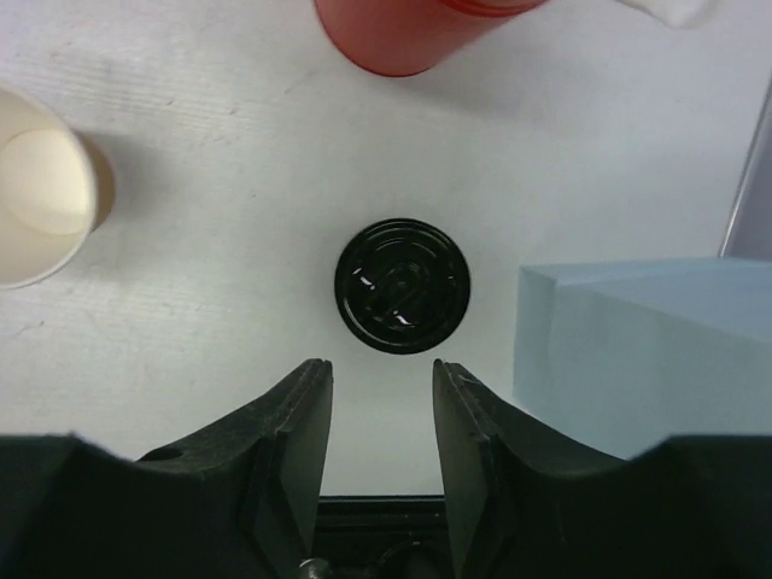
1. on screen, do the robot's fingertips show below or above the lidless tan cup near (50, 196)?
In the picture, the robot's fingertips are below the lidless tan cup near (50, 196).
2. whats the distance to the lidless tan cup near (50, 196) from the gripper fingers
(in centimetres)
approx 24.5 centimetres
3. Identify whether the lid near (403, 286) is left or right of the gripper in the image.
Right, that's it.
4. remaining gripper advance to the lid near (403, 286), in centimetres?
Close to 13.0 centimetres.
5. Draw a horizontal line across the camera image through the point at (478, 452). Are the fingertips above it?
Yes.
